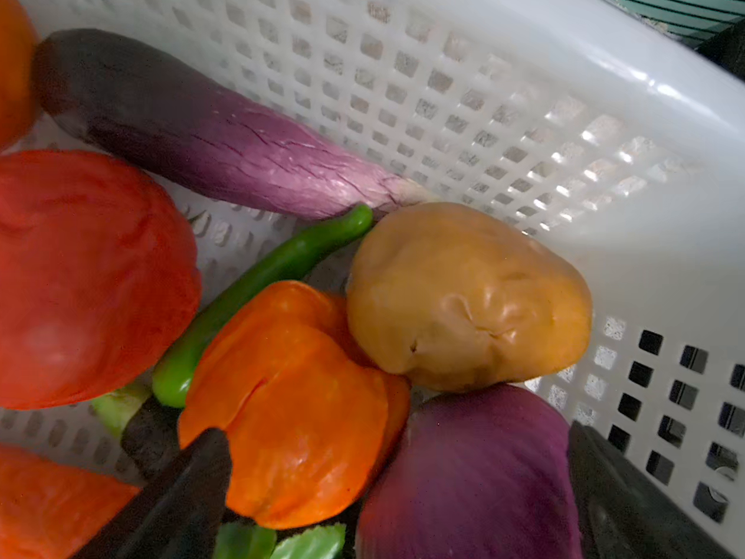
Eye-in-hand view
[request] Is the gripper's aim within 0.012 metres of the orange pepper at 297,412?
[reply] no
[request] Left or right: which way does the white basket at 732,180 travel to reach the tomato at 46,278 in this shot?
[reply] left
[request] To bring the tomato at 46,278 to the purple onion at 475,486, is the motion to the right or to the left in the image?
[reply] right
